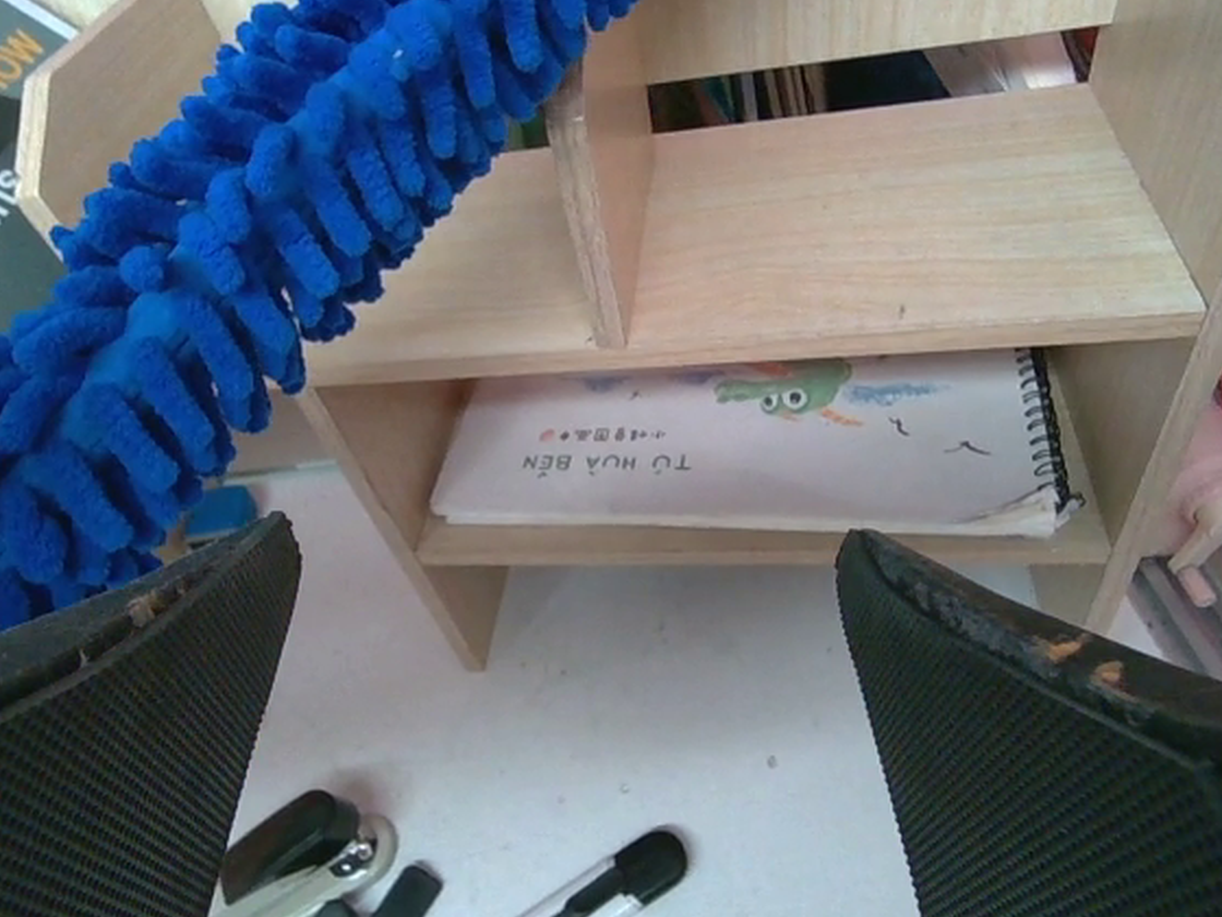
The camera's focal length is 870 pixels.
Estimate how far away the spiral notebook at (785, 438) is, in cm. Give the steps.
Actual size ≈ 28.2 cm
Opposite edges: (458, 433), (1058, 443)
Apparent size = √((1058 − 458)² + (443 − 433)²) = 600 px
Depth = focal length × actual size / apparent size = 870 × 28.2 / 600 = 40.9 cm
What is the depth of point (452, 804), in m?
0.463
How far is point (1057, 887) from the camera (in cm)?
8.3
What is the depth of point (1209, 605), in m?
0.458
